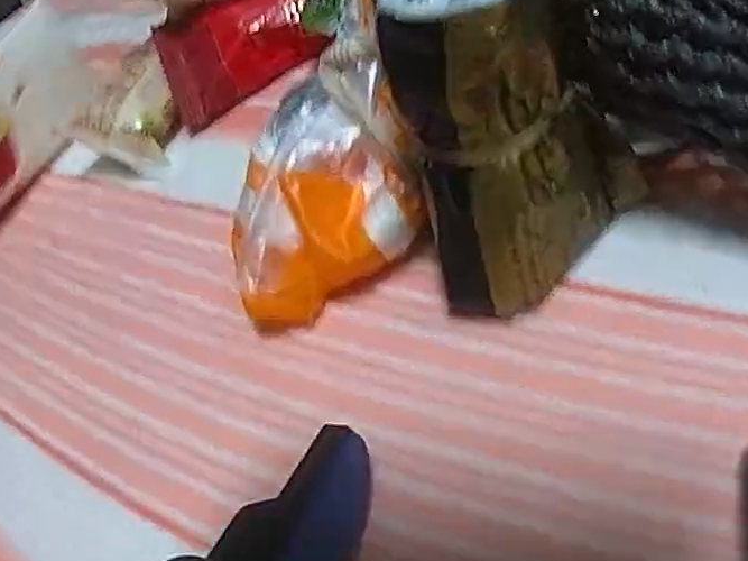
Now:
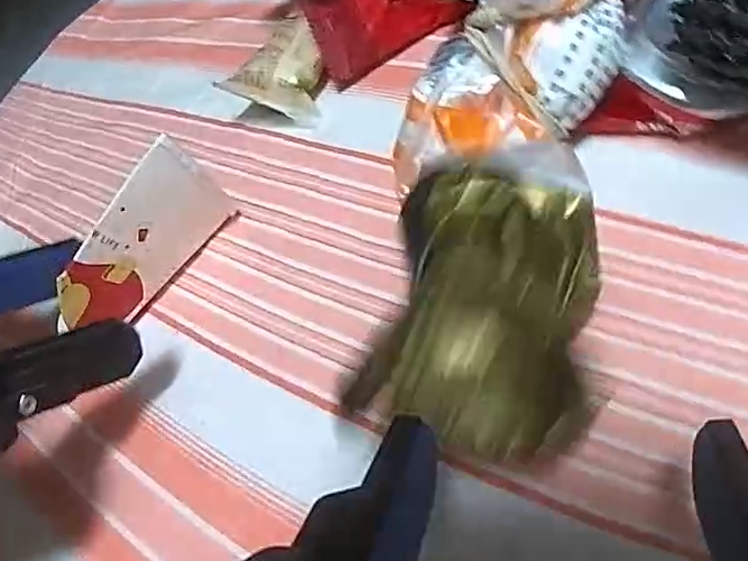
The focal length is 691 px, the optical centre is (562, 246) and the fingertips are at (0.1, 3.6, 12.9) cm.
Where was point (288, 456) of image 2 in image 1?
out of view
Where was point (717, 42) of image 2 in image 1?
[626, 62]
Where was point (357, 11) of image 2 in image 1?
[212, 44]
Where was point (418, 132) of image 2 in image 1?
[261, 205]
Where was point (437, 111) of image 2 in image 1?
[284, 177]
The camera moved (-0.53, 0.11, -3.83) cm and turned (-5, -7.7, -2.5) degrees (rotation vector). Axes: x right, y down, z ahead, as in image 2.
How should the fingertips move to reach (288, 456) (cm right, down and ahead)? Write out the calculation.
In image 1: out of view, so can't triangulate
Depth by eye ≈ 16.5 cm
Right of the camera ≈ -7.2 cm
Down from the camera ≈ 5.5 cm
From the fingertips = (right, down, depth) - fingertips = (-7.2, 5.5, 16.5) - (0.1, 3.6, 12.9) = (-7.3, 1.9, 3.6) cm
If I closed now, would that point be between the fingertips? no
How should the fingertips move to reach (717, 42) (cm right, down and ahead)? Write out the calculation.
In image 1: (626, 62)
Lens distortion: too large to triangulate
Depth by eye ≈ 16.8 cm
Right of the camera ≈ 3.9 cm
Down from the camera ≈ -5.2 cm
From the fingertips = (right, down, depth) - fingertips = (3.9, -5.2, 16.8) - (0.1, 3.6, 12.9) = (3.8, -8.8, 3.9) cm
If I closed now, would that point be between the fingertips? no
